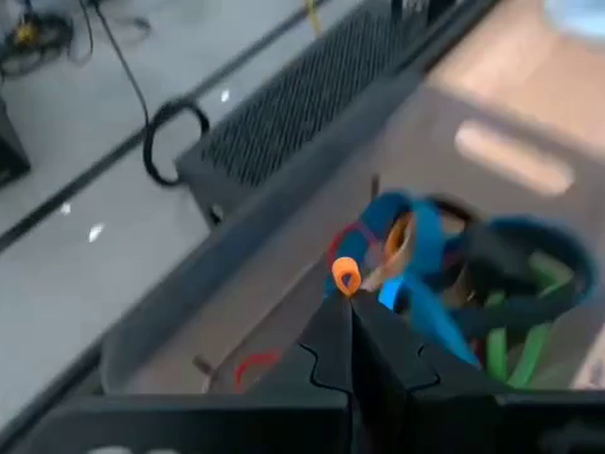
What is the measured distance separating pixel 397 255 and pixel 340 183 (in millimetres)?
58

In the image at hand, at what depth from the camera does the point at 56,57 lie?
190.0 cm

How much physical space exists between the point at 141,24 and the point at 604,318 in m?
2.277

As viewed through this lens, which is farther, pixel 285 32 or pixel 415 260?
pixel 285 32

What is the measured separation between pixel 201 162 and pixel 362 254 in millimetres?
504

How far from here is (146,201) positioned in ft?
4.538

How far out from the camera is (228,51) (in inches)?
71.24

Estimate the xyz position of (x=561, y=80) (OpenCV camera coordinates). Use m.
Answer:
(0.196, -0.111, 0.306)

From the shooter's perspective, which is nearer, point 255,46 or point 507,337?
point 507,337

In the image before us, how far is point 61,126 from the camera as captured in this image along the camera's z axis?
5.363ft

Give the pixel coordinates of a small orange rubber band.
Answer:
(343, 274)

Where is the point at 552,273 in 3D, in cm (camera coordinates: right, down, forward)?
(11.6, 2.1, 18.7)

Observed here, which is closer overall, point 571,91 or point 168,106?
point 571,91

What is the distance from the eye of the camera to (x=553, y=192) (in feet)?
0.616

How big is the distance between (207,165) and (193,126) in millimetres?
949

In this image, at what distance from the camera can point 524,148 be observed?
18.7 cm

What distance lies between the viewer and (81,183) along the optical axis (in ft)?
4.782

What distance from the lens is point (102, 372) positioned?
140mm
